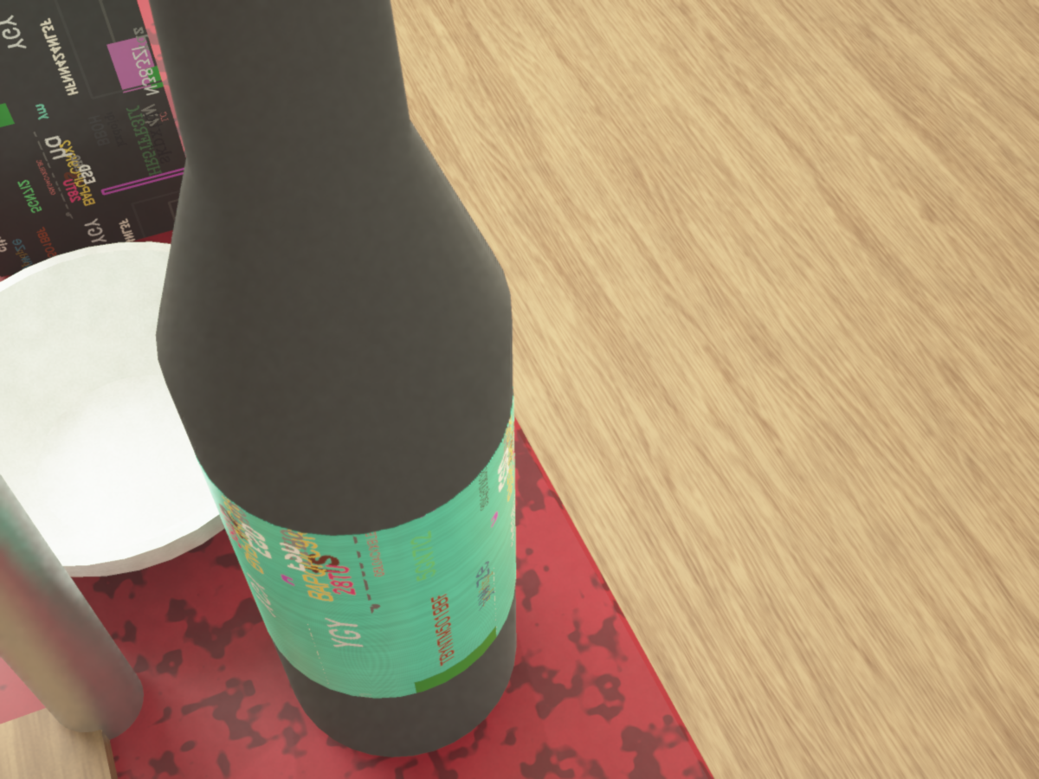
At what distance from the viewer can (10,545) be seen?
0.232 m

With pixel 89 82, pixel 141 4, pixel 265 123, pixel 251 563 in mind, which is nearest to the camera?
pixel 265 123

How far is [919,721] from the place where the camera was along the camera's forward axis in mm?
1265

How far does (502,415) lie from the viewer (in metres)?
0.213

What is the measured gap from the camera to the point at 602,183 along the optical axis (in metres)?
1.714

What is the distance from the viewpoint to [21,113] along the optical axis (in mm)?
347

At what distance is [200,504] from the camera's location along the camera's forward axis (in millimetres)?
339

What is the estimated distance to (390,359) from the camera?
0.594ft

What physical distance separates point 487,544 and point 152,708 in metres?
0.123

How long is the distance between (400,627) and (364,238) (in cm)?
9.8

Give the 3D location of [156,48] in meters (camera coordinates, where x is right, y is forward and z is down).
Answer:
(-0.136, 0.456, -0.128)

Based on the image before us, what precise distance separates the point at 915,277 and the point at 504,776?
1437 mm

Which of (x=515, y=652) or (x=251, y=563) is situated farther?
(x=515, y=652)

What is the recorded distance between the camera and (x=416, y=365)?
0.604 ft

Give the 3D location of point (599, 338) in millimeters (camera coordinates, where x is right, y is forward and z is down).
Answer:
(102, 1555, -65)

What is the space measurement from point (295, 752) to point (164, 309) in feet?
0.491

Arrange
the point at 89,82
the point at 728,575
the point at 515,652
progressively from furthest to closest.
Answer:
the point at 728,575, the point at 89,82, the point at 515,652

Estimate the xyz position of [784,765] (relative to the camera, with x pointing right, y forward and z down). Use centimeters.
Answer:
(27.0, 123.9, 38.3)

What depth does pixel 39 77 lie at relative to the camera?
34.0 cm

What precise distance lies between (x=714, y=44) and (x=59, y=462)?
1692 mm

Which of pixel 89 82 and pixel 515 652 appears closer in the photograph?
pixel 515 652
